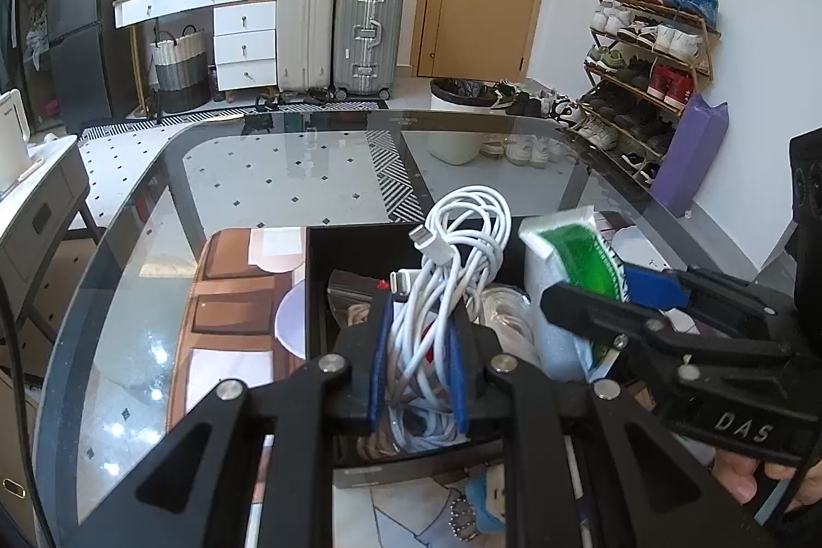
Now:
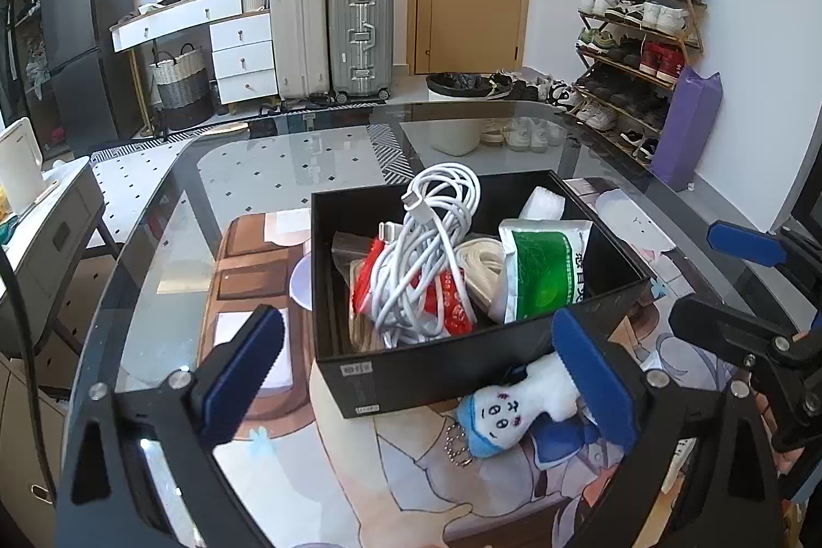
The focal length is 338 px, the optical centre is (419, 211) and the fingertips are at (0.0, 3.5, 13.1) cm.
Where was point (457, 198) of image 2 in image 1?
[483, 230]
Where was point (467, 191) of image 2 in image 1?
[495, 220]
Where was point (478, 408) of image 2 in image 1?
[490, 488]
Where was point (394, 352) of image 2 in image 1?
[404, 457]
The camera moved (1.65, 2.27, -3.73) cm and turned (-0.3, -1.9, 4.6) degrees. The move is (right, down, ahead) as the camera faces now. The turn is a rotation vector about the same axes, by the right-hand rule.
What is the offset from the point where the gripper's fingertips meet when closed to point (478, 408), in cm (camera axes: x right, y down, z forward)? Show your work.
Same point in image 1: (490, 488)
Lens distortion: too large to triangulate
Estimated depth ≈ 15.1 cm
Right of the camera ≈ 3.0 cm
Down from the camera ≈ 10.2 cm
From the fingertips = (right, down, depth) - fingertips = (3.0, 10.2, 15.1) - (0.0, 3.5, 13.1) = (3.0, 6.7, 2.0) cm
Would closing now pinch that exact spot? no
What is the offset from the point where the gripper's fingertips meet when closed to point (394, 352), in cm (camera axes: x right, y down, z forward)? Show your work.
Same point in image 1: (404, 457)
Lens distortion: too large to triangulate
Estimated depth ≈ 12.4 cm
Right of the camera ≈ -1.0 cm
Down from the camera ≈ 5.5 cm
From the fingertips = (right, down, depth) - fingertips = (-1.0, 5.5, 12.4) - (0.0, 3.5, 13.1) = (-1.0, 2.0, -0.7) cm
Would closing now pinch that exact spot? no
